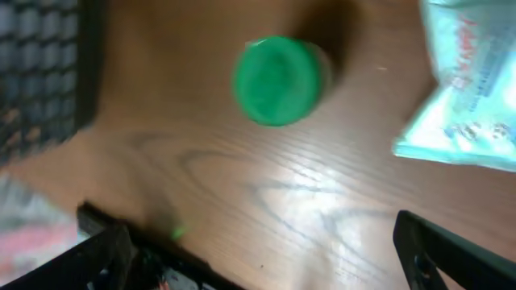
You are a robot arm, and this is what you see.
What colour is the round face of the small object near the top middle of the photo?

It is green.

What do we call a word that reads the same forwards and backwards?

A word like that is called a palindrome.

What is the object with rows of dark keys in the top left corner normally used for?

typing

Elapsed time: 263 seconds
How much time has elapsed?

263 seconds

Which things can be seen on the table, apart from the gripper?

a keyboard, a small round item, plastic packets

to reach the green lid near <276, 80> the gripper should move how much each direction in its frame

1.4 centimetres right, then 3.5 centimetres up, then 11.3 centimetres forward

